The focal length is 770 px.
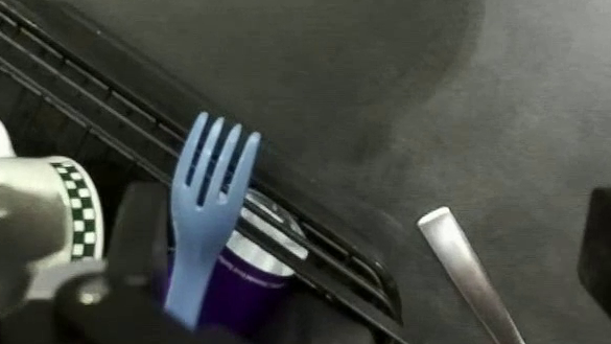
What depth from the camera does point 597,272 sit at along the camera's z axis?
0.16 meters

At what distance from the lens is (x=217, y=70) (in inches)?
15.49

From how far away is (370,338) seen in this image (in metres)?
0.33

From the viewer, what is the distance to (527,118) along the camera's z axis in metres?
0.38

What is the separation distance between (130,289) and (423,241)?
0.30m

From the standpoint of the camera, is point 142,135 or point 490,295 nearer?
point 142,135

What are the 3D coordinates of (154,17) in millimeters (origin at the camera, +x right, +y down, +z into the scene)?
(-79, -81, 392)

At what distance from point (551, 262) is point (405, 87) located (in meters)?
0.11

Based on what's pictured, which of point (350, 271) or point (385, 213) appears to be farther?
point (385, 213)

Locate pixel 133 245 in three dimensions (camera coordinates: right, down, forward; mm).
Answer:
(-29, 12, 128)

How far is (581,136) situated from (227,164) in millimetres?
182

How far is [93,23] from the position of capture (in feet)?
1.31

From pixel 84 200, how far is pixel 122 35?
0.10m

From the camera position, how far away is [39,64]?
12.77 inches

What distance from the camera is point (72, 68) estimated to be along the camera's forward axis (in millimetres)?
357

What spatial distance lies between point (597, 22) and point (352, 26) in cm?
11.1

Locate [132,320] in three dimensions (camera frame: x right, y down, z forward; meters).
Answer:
(-0.024, 0.021, 0.107)

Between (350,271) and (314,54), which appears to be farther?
(314,54)

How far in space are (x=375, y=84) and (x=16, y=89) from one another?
0.594ft

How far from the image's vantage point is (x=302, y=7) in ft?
1.24

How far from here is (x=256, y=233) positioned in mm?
308
